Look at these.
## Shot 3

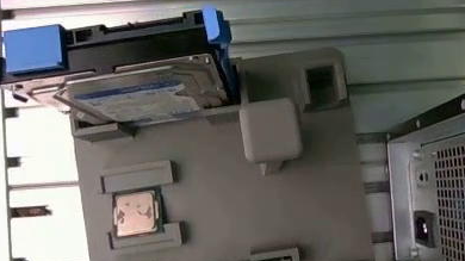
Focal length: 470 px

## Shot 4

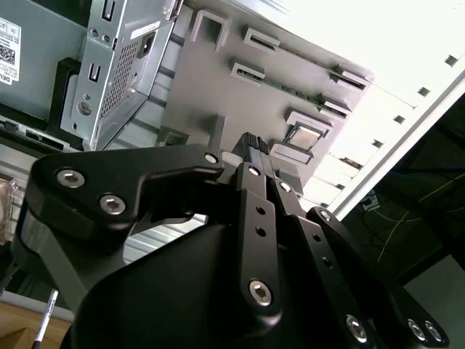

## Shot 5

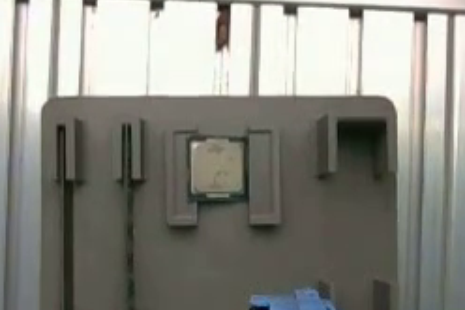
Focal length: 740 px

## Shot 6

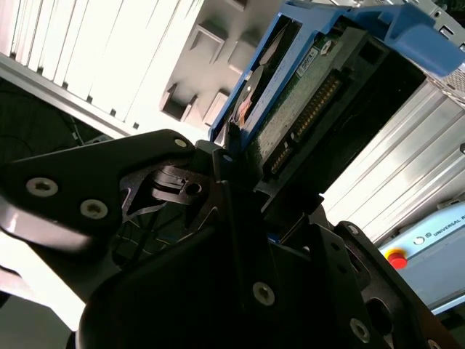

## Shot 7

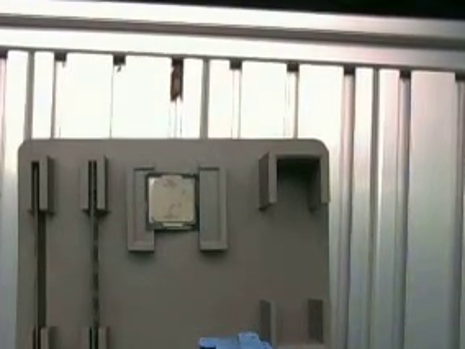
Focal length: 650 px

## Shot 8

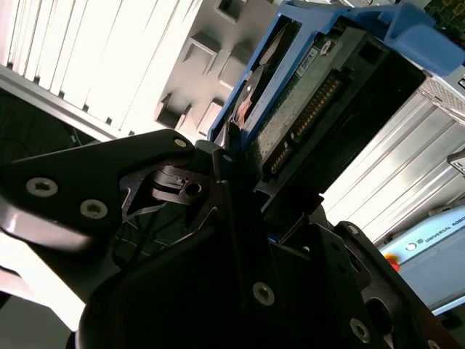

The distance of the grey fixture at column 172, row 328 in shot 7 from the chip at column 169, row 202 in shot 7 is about 0.084 metres.
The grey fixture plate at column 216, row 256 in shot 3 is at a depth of 0.363 metres.
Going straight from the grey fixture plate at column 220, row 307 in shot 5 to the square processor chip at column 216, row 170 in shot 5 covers 0.080 metres.
